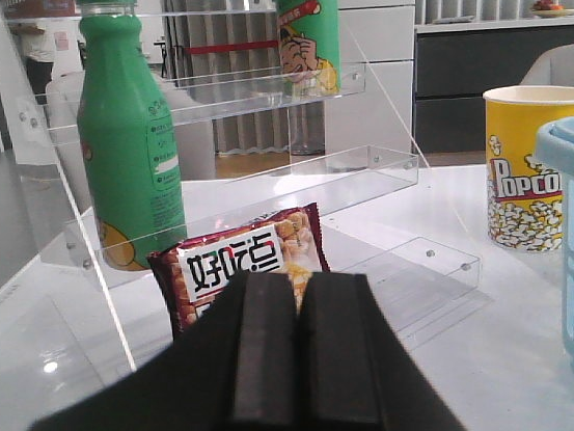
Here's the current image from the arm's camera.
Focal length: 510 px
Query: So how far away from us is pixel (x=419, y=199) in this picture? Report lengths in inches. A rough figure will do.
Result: 31
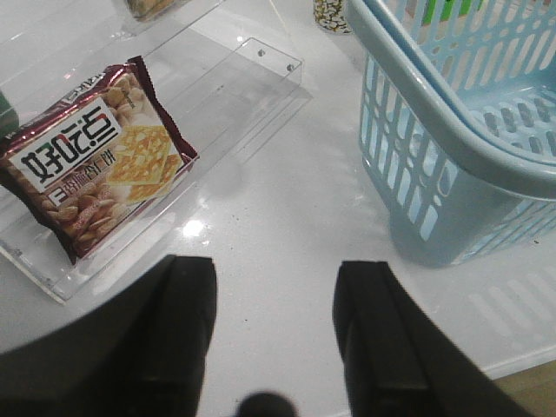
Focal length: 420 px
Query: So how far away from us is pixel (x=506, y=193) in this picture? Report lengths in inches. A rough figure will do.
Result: 10
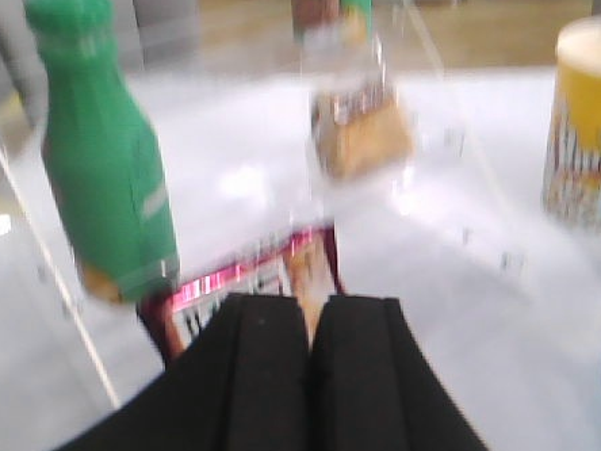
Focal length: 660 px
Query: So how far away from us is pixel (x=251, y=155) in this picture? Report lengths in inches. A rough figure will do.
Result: 30
